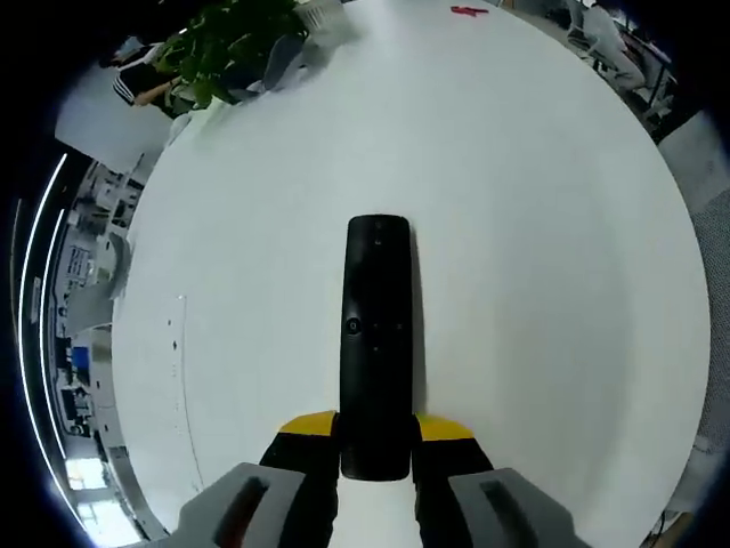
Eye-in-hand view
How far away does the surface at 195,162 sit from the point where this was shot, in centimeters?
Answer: Roughly 29.7 cm.
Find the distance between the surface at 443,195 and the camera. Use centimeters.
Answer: Maybe 15.0 cm.
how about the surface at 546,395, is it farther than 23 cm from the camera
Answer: No
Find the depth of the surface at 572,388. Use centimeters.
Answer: It's about 10.4 cm away.
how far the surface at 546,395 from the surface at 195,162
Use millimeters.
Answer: roughly 560 mm
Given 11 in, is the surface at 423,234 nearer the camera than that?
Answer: Yes
